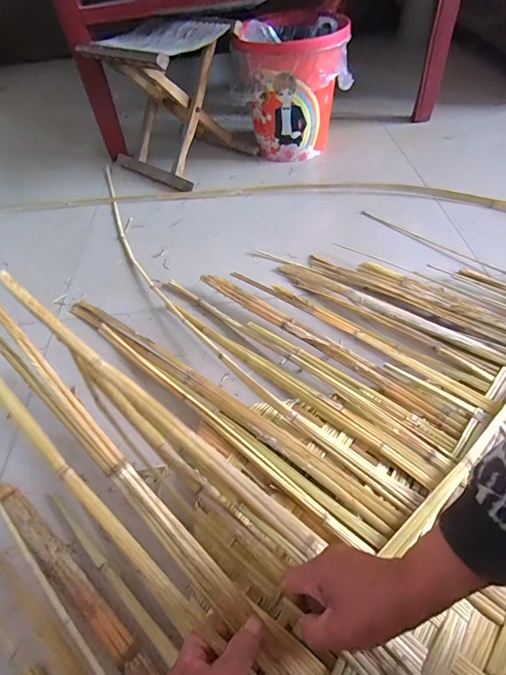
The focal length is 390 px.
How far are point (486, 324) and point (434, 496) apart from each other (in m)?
0.311

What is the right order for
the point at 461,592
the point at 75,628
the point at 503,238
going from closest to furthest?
1. the point at 461,592
2. the point at 75,628
3. the point at 503,238

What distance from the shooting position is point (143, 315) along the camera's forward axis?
2.408 feet

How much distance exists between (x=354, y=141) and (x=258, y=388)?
36.95 inches

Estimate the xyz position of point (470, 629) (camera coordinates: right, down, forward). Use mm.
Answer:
(214, 288, 384)

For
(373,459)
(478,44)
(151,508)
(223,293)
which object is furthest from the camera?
(478,44)

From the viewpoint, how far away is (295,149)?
1041mm

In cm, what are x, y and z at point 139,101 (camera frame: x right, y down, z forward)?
(-39.4, -82.0, 135.4)

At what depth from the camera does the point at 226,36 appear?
90.4cm

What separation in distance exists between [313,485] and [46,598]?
318mm

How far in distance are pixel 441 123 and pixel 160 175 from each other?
835 mm

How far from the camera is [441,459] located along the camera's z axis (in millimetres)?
480

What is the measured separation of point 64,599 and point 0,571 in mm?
88

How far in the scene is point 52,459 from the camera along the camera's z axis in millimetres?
353

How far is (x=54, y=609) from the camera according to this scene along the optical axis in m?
0.413

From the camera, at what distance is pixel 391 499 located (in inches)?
18.08

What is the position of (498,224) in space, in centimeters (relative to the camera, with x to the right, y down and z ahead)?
(53.3, -24.5, 84.5)

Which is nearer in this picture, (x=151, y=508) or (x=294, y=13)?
(x=151, y=508)

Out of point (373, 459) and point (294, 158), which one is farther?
point (294, 158)

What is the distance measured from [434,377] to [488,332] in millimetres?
137

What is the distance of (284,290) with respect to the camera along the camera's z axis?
705mm

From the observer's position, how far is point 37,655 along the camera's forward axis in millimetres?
376

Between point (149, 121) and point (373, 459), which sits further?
point (149, 121)
